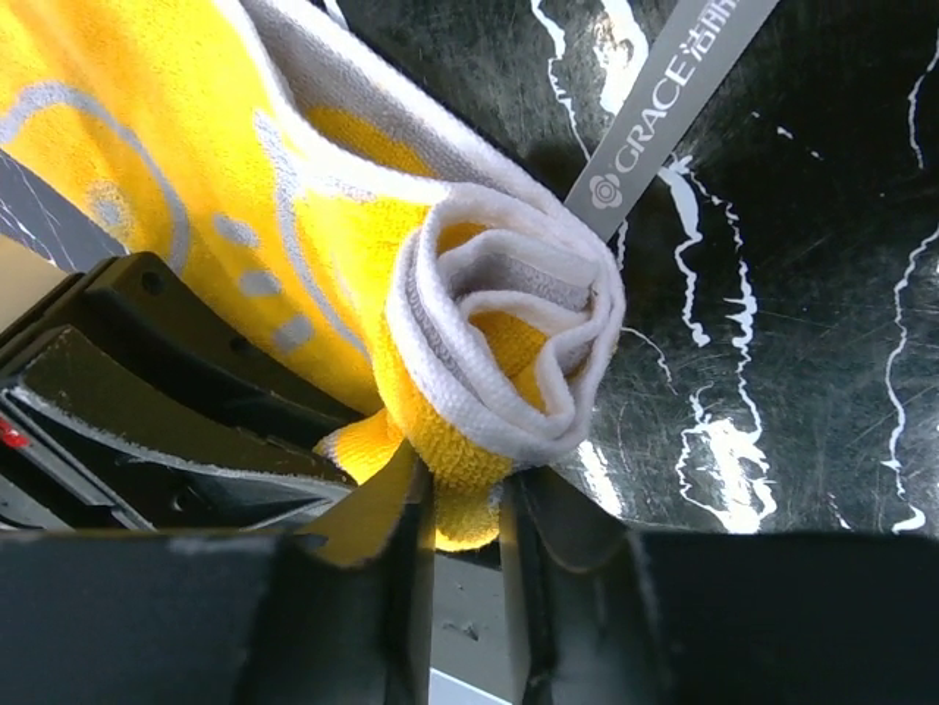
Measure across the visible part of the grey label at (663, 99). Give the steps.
Real size ≈ 1.2 cm
Edge pixels: (637, 81), (692, 120)
Apparent size = √((692 − 637)² + (120 − 81)²) = 67 px
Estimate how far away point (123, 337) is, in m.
0.172
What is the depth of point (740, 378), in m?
0.126
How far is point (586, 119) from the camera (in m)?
0.111
